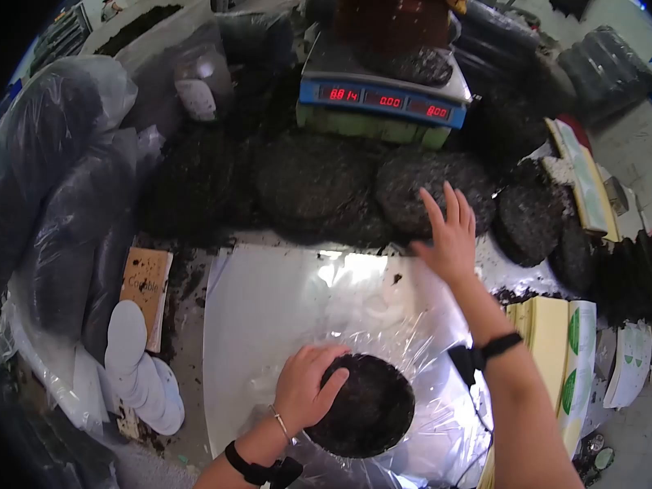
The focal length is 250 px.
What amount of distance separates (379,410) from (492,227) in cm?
44.7

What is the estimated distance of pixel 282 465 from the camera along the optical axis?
26.6 centimetres

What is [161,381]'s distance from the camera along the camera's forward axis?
0.35 m

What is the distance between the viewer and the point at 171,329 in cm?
41.5

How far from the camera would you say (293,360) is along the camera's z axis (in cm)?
34.4

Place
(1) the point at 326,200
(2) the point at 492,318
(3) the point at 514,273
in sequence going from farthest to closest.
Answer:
1. (3) the point at 514,273
2. (1) the point at 326,200
3. (2) the point at 492,318

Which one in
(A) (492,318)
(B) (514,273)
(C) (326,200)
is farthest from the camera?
(B) (514,273)

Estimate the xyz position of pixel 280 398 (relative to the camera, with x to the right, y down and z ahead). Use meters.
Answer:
(-0.069, 0.211, 0.298)

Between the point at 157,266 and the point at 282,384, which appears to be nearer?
the point at 282,384

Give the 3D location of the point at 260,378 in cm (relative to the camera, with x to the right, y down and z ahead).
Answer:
(-11.7, 22.7, 37.7)

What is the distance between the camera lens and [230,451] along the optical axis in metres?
0.24

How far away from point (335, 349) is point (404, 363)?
10.9 cm

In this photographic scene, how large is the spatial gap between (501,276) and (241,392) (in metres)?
0.58

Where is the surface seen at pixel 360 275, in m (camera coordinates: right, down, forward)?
(0.062, 0.055, 0.445)

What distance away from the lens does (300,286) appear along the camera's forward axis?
43.0 centimetres

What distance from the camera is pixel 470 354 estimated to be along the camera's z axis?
0.919 feet

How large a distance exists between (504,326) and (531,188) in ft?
1.59

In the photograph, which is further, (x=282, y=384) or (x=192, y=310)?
(x=192, y=310)

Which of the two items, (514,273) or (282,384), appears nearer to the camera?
(282,384)

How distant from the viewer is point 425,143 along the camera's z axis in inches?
20.92

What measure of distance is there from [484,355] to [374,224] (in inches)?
11.33

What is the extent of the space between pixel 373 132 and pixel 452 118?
191mm

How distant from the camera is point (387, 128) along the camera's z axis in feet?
1.71
